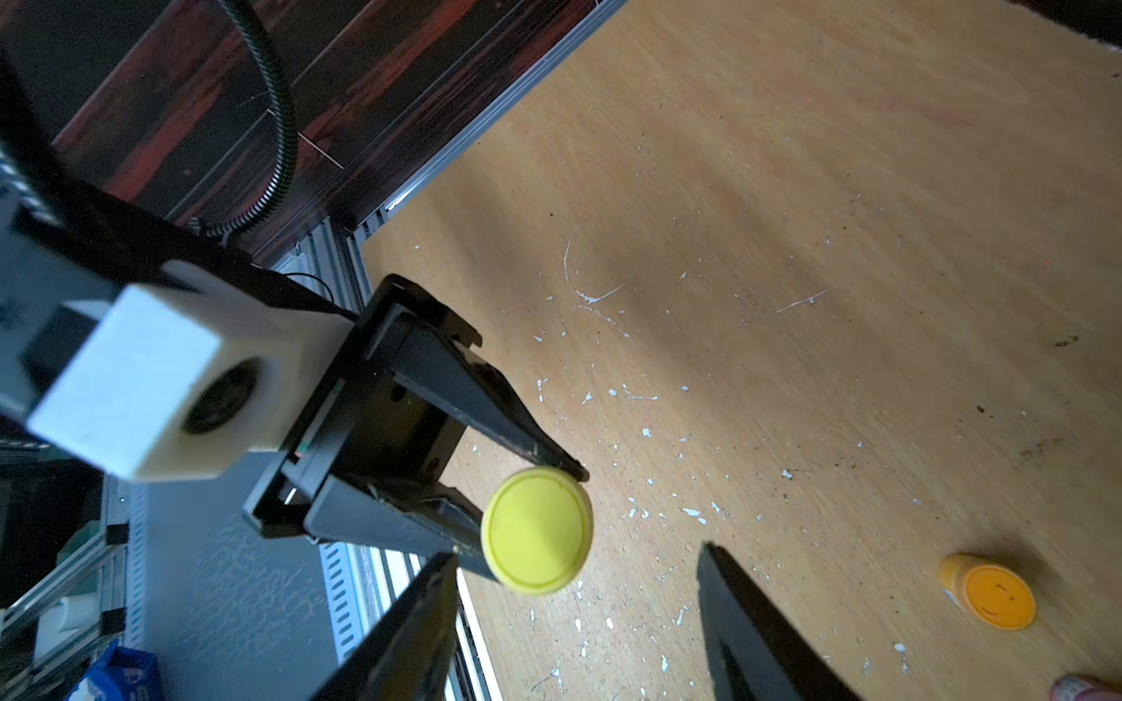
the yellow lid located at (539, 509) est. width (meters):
0.03
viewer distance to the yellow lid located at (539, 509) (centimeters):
12
